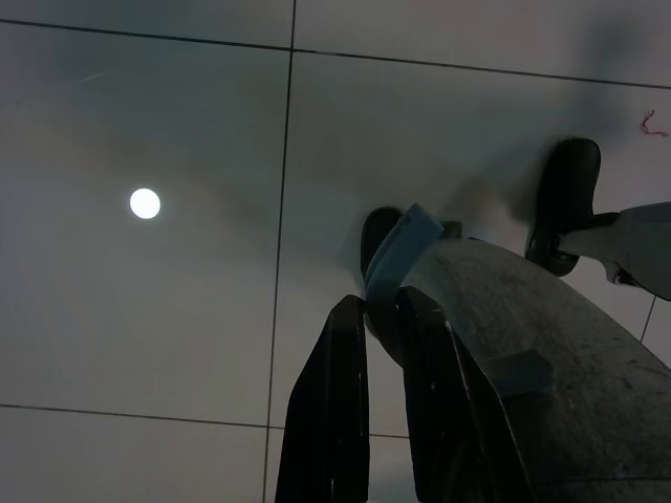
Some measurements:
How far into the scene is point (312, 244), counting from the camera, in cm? It's 60.7 cm away.
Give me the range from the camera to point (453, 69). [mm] The camera is 554 mm from point (453, 69).
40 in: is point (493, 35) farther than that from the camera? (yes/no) no
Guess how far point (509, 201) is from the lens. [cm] Close to 59.9 cm.
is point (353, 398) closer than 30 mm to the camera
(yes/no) no
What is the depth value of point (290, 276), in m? It's roughly 0.618 m from the lens.
